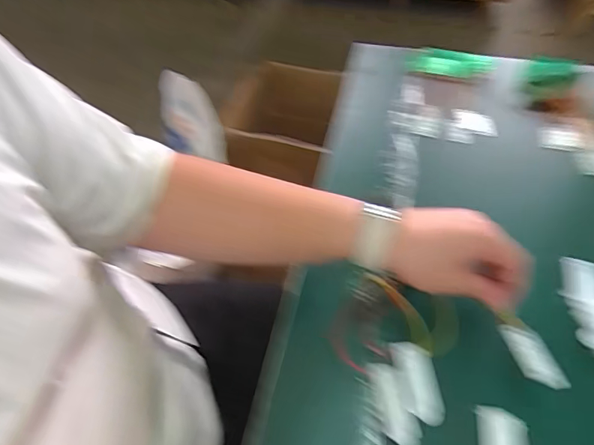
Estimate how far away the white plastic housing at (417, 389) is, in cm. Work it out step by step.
Edge pixels: (406, 341), (430, 425)
Actual size ≈ 7.4 cm
Size in the image = √((430 - 406)² + (425 - 341)²) = 87 px
Focal length ≈ 430 px
Depth = focal length · actual size / size in the image = 430 · 7.4 / 87 = 36.6 cm
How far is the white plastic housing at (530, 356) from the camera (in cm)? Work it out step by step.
Edge pixels: (498, 325), (570, 387)
Actual size ≈ 7.6 cm
Size in the image = √((570 - 498)² + (387 - 325)²) = 95 px
Depth = focal length · actual size / size in the image = 430 · 7.6 / 95 = 34.4 cm
